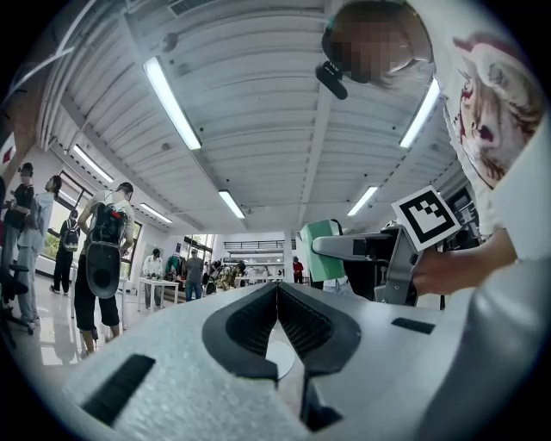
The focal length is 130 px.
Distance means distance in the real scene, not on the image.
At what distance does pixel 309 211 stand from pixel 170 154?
146.07 inches

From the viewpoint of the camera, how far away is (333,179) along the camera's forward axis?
2.683 meters

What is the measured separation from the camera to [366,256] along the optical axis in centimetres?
14.1

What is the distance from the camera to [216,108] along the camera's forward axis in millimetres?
1326

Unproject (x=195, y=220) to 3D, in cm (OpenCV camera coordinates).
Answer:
(-290.7, 3.0, 426.4)

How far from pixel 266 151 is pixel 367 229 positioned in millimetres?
4766

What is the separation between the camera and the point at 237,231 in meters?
4.756

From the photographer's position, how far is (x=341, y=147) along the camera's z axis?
1.946 m

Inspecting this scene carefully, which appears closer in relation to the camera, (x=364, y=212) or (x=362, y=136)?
(x=362, y=136)

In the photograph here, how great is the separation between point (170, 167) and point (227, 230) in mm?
3047

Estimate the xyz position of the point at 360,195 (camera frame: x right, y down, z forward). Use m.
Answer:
(2.366, -0.651, 3.223)

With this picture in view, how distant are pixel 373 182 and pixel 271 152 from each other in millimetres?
2556

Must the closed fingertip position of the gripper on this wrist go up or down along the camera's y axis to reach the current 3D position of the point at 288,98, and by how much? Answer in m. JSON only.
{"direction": "up", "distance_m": 1.577}

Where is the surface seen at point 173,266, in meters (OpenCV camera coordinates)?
(-4.471, 2.083, 4.659)

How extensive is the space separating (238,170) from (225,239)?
10.367ft

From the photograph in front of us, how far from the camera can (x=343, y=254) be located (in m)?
0.163

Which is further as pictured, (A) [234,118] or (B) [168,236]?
(B) [168,236]

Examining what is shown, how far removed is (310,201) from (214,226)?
3.666 metres

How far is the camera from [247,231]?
4706 mm

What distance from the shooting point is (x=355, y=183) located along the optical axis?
2792mm

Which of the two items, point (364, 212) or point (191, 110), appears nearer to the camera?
point (191, 110)

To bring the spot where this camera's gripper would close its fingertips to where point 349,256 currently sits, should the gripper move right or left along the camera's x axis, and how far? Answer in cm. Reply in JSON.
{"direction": "right", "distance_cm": 9.1}

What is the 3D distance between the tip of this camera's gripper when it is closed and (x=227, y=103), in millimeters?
2039

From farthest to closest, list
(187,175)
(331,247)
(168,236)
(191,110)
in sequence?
1. (168,236)
2. (187,175)
3. (191,110)
4. (331,247)

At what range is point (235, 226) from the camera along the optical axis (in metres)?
4.773

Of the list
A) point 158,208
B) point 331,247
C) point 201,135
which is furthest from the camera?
point 158,208

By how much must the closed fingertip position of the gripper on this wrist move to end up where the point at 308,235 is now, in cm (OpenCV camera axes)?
(4.7, -2.6, 10.2)
